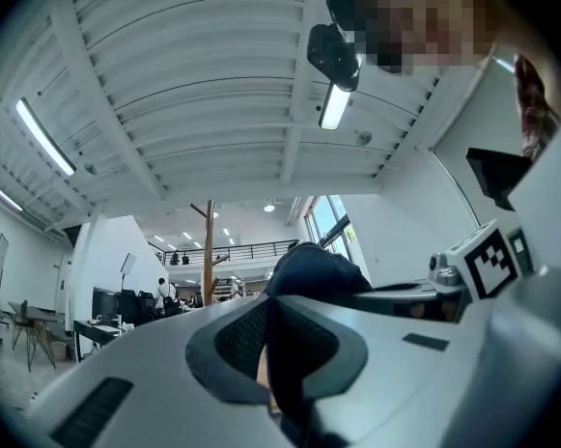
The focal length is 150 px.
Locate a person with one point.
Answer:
[314, 266]

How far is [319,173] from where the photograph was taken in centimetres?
236.1

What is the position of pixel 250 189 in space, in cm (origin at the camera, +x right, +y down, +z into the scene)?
(-46.1, -53.2, 218.5)

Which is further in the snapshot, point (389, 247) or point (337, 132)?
point (389, 247)

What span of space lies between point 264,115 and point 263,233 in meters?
5.85

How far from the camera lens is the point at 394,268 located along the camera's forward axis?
2574 mm

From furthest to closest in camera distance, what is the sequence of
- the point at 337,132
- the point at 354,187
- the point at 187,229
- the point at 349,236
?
the point at 187,229, the point at 349,236, the point at 354,187, the point at 337,132

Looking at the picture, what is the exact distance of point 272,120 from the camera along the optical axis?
143.7 centimetres

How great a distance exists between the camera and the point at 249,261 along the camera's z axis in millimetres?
6510

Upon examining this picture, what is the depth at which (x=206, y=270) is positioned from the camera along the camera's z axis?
504 millimetres

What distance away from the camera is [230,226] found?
6741 millimetres

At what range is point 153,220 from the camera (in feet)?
17.30

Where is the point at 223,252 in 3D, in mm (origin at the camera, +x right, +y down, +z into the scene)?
(-2823, 1436, 6872)

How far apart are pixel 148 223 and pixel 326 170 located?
737.0 centimetres

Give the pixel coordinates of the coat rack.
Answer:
(208, 253)

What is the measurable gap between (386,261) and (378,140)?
2409 millimetres

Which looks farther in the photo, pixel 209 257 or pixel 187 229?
pixel 187 229

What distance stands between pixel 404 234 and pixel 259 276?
607.0cm

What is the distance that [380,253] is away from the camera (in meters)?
2.92
